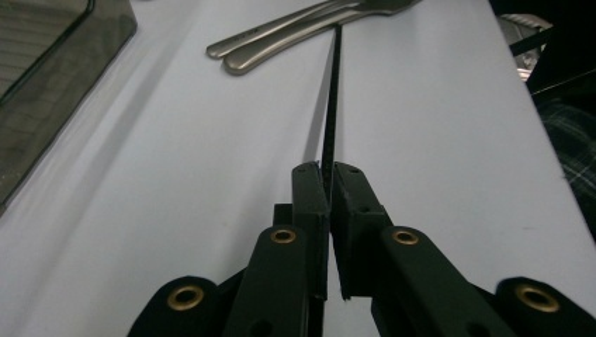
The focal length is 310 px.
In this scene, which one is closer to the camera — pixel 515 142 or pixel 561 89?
pixel 515 142

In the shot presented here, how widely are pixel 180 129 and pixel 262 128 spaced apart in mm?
42

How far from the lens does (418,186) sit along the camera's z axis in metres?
0.153

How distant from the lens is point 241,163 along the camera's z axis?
0.150m

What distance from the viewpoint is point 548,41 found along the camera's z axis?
0.390 m

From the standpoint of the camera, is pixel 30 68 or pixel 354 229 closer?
pixel 354 229

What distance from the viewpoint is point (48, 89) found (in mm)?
137

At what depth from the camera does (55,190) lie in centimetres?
13.4

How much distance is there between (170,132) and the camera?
0.513 ft

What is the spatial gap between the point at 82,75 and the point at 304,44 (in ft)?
0.430

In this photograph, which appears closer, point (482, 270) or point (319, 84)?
point (482, 270)

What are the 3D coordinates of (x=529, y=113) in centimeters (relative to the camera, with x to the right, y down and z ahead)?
(14.5, -3.5, 19.0)

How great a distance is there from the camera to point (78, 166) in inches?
5.55

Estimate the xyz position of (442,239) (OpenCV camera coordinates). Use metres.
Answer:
(0.065, 0.032, 0.138)

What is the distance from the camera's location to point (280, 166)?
5.97 inches

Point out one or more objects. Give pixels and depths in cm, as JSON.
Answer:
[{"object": "thin black chopstick", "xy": [332, 90], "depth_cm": 18.4}]

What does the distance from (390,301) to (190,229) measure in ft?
0.300

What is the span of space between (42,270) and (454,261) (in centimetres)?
16.7
